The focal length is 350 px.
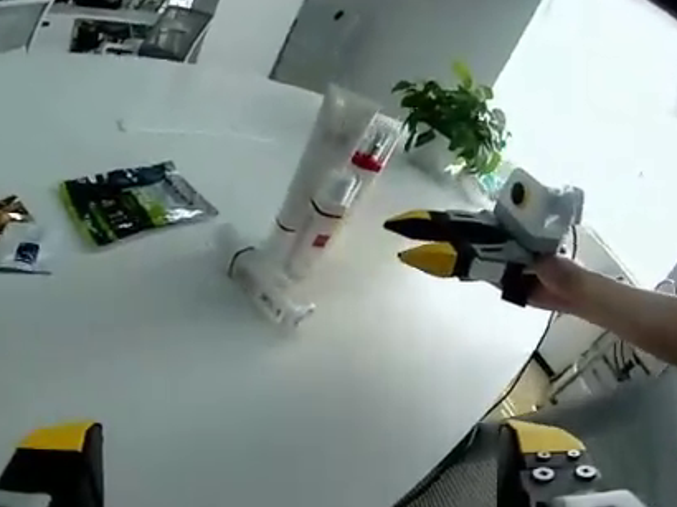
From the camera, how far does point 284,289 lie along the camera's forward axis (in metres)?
0.30

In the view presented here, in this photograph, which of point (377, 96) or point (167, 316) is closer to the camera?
point (167, 316)

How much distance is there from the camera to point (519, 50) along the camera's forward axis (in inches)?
80.42

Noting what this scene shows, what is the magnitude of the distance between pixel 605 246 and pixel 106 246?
250.4 cm

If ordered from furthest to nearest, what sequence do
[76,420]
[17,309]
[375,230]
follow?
1. [375,230]
2. [17,309]
3. [76,420]

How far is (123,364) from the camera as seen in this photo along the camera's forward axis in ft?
0.65

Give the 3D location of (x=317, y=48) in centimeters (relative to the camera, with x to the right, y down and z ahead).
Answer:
(-16.5, -209.1, 311.6)

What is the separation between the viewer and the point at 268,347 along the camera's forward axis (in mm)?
274

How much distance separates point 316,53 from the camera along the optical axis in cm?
313.6

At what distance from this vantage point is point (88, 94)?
484 millimetres

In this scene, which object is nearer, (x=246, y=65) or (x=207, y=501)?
(x=207, y=501)

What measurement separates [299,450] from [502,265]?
9.32 inches

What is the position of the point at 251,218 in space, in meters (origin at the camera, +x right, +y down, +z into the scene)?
(-0.102, -0.042, 0.404)

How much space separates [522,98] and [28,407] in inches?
110.73

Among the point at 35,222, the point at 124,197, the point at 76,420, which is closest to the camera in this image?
the point at 76,420

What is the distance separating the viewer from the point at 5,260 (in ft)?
0.63

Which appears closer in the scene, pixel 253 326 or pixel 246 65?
pixel 253 326

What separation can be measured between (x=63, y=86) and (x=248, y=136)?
41.8 cm

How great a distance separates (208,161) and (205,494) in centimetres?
43.1

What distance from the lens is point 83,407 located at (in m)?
0.16

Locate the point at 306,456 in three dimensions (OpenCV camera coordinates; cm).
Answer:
(-2.0, 14.2, 21.4)

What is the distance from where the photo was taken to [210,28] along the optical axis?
223.2 centimetres

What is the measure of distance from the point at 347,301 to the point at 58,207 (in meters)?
0.32
